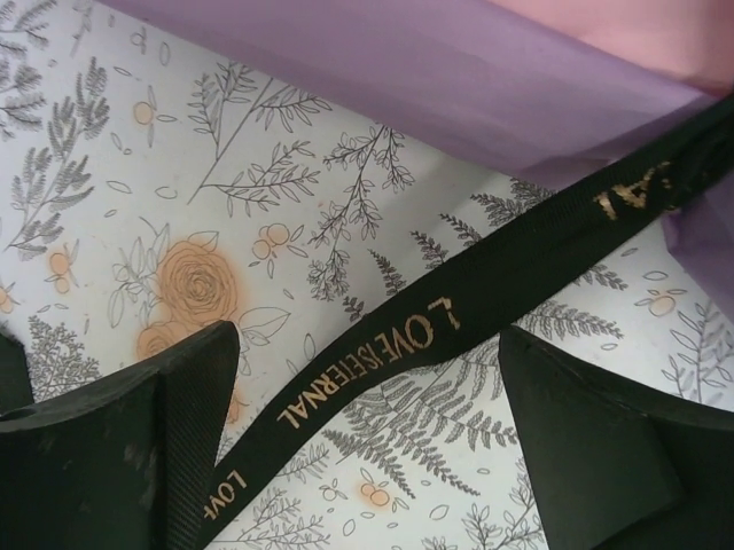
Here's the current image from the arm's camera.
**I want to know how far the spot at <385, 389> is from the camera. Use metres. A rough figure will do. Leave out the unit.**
0.19

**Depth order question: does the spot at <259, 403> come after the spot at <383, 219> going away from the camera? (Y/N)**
Y

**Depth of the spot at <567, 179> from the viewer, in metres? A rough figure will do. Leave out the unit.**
0.12

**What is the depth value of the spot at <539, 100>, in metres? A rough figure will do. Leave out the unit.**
0.11

